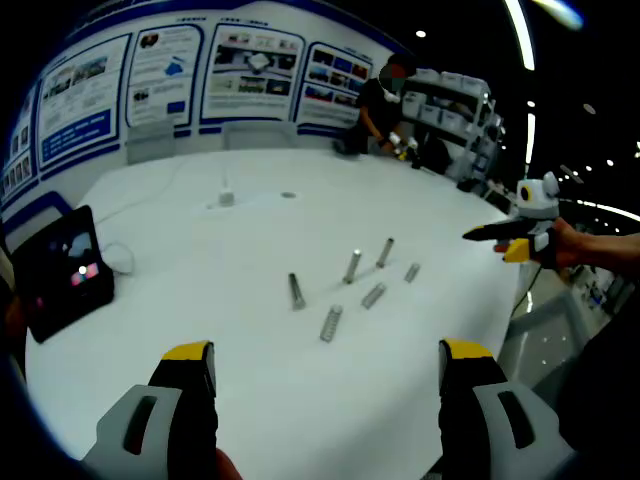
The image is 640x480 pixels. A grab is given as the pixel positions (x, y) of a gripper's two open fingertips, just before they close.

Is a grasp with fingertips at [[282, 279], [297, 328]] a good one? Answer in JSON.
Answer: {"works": false, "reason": "slips"}

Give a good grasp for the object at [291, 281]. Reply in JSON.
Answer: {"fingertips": [[282, 291], [304, 287]]}

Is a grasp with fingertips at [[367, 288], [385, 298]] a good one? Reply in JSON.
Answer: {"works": true}

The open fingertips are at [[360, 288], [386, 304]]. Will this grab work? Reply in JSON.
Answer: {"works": true}

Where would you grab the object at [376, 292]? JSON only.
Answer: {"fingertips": [[364, 288], [383, 303]]}

